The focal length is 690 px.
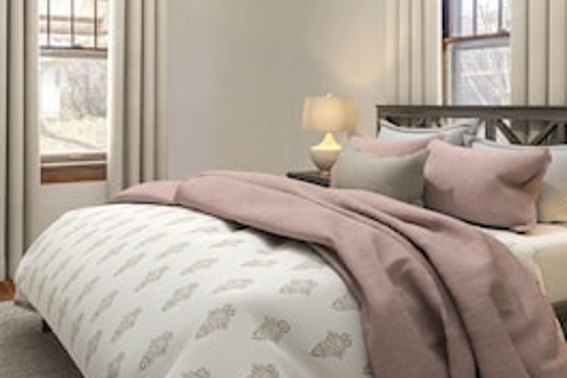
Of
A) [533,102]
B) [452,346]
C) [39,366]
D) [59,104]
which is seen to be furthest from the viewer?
[59,104]

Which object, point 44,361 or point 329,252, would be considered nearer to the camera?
point 329,252

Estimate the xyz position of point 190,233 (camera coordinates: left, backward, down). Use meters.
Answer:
(0.34, -2.52, 0.15)

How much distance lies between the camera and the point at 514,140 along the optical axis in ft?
12.4

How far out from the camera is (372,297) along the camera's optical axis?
2.09 metres

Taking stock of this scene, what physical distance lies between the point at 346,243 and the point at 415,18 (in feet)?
8.06

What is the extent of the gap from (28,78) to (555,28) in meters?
3.11

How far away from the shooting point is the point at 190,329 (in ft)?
6.37

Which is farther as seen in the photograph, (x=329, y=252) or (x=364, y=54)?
(x=364, y=54)

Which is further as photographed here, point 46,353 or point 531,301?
point 46,353

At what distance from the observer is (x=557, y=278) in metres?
2.91

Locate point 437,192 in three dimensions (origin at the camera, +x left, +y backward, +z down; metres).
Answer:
(-0.69, -3.25, 0.00)

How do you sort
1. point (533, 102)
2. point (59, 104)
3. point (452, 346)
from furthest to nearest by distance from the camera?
point (59, 104) → point (533, 102) → point (452, 346)

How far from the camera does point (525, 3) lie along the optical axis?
12.0 feet

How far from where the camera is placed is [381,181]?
10.7ft

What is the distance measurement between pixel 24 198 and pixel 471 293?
313cm

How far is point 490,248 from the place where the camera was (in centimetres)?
241

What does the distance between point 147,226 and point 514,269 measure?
131cm

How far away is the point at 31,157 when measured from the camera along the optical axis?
171 inches

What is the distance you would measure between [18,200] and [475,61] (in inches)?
116

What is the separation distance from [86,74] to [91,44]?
22cm

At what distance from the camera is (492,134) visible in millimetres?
3930

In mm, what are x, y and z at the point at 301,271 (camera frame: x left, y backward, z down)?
(-48, -2139, 241)
